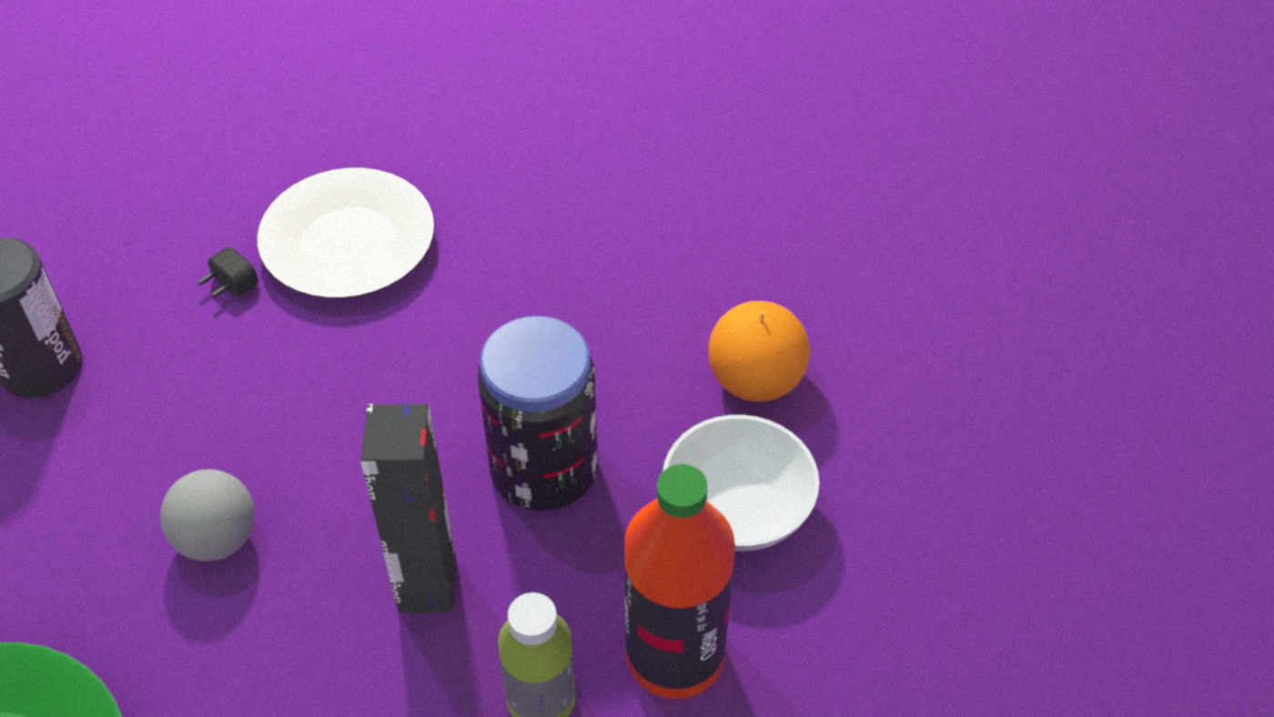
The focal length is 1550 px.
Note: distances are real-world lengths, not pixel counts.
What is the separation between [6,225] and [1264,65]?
1.152m

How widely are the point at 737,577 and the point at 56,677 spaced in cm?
47.6

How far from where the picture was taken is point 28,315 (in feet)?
3.787

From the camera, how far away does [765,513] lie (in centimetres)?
115.3

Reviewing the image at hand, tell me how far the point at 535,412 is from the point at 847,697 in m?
0.290

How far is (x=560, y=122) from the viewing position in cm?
141.7

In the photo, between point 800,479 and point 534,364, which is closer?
point 534,364

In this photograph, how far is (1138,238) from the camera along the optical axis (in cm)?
132.8

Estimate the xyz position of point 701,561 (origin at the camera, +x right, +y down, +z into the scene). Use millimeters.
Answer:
(39, 123, 943)

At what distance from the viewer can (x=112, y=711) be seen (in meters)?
1.036

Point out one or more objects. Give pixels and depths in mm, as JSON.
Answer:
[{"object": "charger", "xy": [231, 273], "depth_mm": 1269}, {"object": "bowl", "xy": [752, 476], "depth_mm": 1173}]

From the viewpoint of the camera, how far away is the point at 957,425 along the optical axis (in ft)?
3.961

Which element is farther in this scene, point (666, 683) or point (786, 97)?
point (786, 97)

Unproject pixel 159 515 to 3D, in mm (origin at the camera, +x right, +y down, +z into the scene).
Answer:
(-355, 117, 1156)

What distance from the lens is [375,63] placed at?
1467mm

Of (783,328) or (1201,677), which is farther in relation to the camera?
(783,328)

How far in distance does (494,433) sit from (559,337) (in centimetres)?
8.3

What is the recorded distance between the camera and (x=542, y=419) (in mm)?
1063
